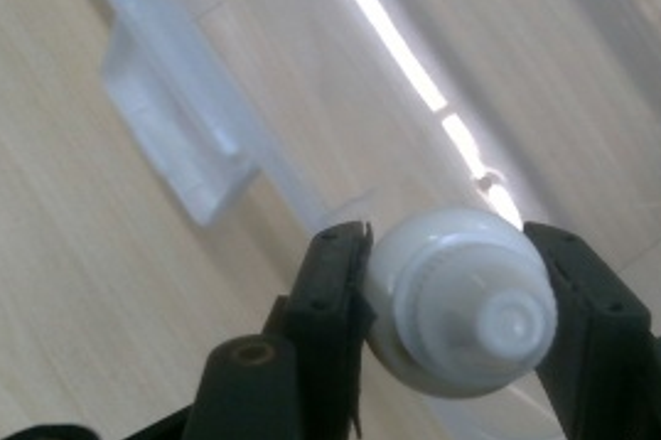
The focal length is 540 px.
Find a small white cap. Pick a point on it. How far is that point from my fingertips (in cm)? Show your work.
Where the fingertips would meet: pixel (434, 259), depth ≈ 11.2 cm
Small white cap: pixel (463, 303), depth ≈ 7.6 cm
Ahead = object depth − fingertip depth = 7.6 − 11.2 = -3.6 cm
Right of the fingertips ≈ 0.1 cm
Down from the fingertips ≈ 0.4 cm
Distance = √(ahead² + right² + down²) = √((-3.6)² + 0.1² + 0.4²) = 3.6 cm
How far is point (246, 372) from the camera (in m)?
0.066
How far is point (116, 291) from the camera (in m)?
0.244
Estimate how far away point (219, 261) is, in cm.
24.8
